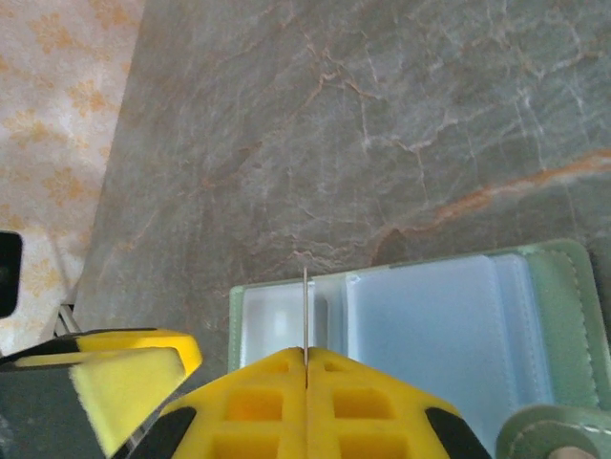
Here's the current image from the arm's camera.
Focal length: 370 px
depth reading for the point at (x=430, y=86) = 14.2 centimeters
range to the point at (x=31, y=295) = 55.6 centimeters
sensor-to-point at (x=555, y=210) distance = 10.3 centimeters
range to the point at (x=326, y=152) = 17.9 centimeters
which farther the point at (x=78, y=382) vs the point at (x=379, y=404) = the point at (x=78, y=382)
